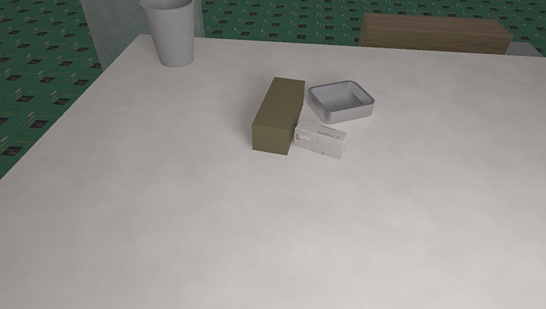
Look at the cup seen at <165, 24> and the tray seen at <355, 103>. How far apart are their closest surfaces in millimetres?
226mm
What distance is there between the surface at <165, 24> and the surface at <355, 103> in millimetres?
321mm
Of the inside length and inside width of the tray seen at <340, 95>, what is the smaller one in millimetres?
62mm
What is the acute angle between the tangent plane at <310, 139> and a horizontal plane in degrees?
90 degrees
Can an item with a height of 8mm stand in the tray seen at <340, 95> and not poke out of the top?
yes
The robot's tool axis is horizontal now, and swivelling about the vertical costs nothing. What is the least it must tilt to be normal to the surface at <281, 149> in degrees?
0 degrees
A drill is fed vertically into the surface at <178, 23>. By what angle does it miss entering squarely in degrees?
83 degrees
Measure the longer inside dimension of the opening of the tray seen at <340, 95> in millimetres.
73mm
